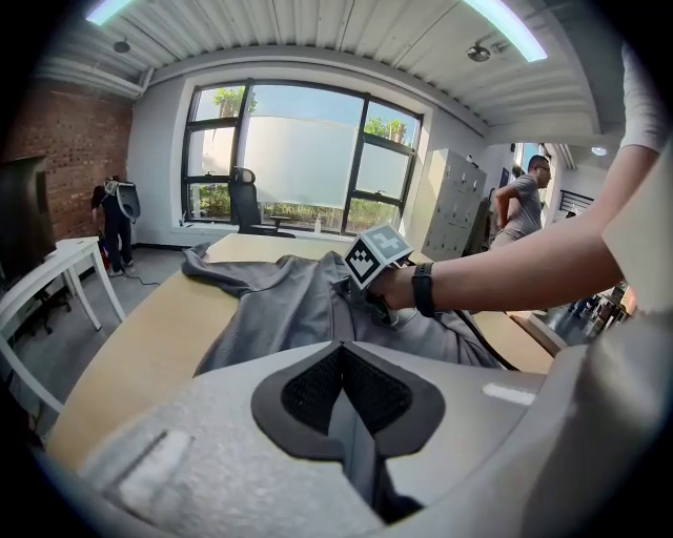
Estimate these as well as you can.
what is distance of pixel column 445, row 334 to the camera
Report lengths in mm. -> 262
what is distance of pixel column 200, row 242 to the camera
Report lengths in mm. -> 1808
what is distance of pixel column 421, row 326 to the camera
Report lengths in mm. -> 282
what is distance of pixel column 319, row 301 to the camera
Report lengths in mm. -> 319
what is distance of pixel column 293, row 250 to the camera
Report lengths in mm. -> 573
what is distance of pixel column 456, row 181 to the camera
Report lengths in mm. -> 1574
